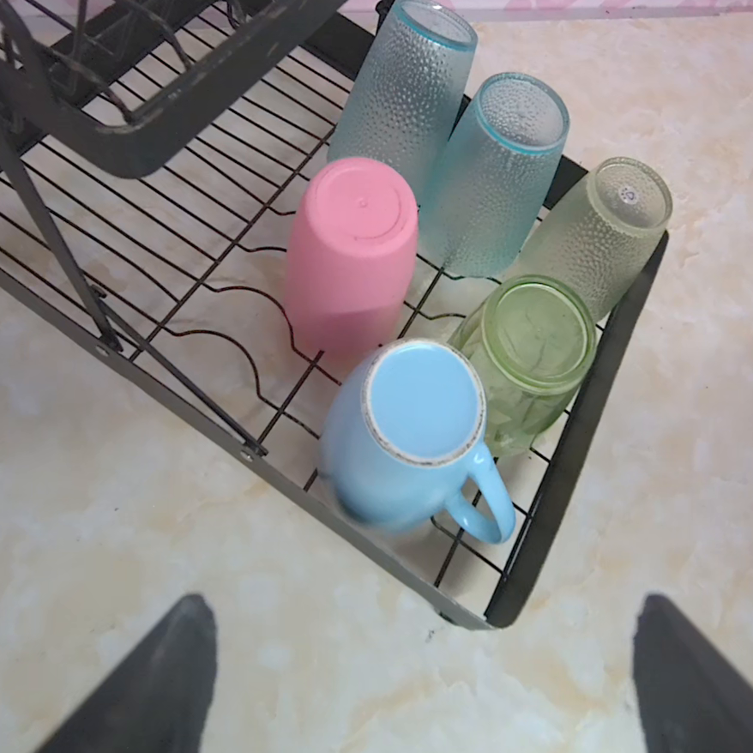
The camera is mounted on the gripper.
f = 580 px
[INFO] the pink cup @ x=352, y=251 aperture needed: 0.069 metres.
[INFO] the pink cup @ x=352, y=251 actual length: 0.117 metres.
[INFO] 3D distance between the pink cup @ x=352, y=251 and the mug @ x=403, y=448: 0.094 metres.
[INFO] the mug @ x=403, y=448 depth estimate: 0.247 metres.
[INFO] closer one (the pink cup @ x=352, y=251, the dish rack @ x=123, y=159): The dish rack.
